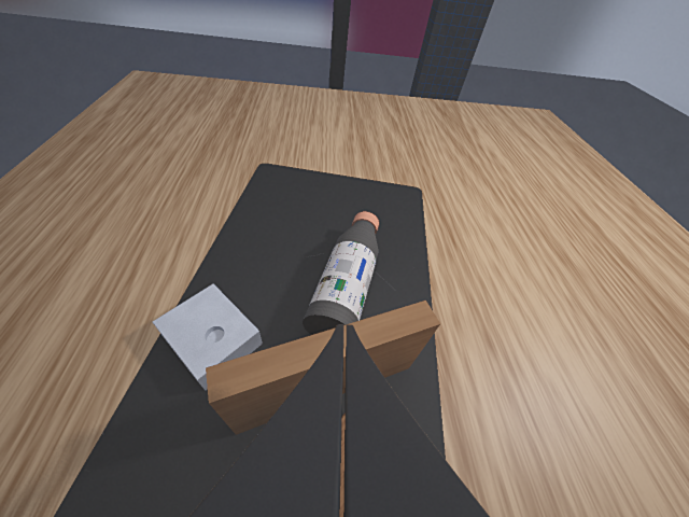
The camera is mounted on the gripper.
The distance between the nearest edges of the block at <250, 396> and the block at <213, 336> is 25mm.
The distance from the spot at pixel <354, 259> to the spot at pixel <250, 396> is 150mm.
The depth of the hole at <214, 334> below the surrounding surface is 7mm.
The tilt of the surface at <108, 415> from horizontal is 4 deg.
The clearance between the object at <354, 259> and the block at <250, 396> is 13mm.
